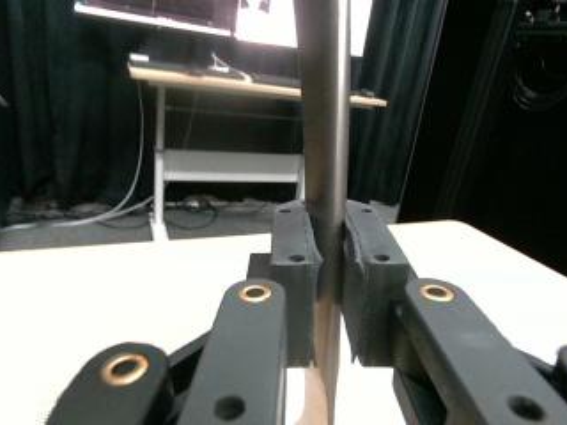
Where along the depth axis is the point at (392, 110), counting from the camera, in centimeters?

Around 239.9 cm.

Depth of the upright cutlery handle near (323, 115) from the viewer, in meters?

Close to 0.090 m.

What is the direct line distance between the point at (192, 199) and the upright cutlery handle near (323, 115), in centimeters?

Somewhere around 209.4 cm.

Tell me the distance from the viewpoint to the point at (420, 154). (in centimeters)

Looks like 143.1 cm.

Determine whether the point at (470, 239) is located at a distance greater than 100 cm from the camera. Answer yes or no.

no

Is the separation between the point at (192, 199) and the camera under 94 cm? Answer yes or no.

no

